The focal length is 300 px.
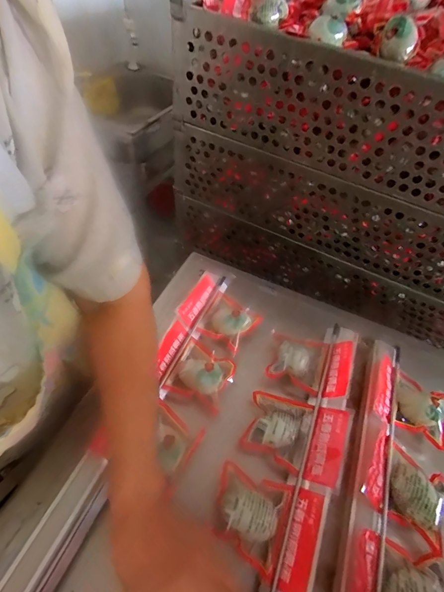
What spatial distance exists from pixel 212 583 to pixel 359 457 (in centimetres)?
20.6

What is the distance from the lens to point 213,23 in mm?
448

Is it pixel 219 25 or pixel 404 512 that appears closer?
pixel 404 512

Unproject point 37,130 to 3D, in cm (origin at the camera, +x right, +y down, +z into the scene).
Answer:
(-10.4, -9.2, 16.7)

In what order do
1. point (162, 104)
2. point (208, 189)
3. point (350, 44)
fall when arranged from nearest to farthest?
point (350, 44)
point (208, 189)
point (162, 104)

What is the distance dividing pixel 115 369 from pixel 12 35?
23.7 cm

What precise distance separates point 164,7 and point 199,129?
3.340 ft

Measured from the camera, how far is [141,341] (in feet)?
0.915

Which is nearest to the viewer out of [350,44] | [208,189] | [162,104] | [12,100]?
[12,100]

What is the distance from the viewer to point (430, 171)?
45.5cm

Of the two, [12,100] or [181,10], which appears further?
[181,10]

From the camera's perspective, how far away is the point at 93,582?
1.005 feet

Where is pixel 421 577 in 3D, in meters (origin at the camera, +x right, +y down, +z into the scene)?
(0.196, 0.277, 0.293)

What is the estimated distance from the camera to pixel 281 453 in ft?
1.194

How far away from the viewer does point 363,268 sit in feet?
2.021

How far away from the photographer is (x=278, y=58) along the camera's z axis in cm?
44.7

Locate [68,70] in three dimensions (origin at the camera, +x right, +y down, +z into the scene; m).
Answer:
(-0.085, -0.125, 0.166)

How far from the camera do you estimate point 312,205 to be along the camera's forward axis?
569mm

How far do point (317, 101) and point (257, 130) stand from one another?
0.365ft

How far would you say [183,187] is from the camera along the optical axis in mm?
690

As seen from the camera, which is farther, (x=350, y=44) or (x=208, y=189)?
(x=208, y=189)

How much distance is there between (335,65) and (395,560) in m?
0.608

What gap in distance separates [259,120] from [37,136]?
43.4 cm
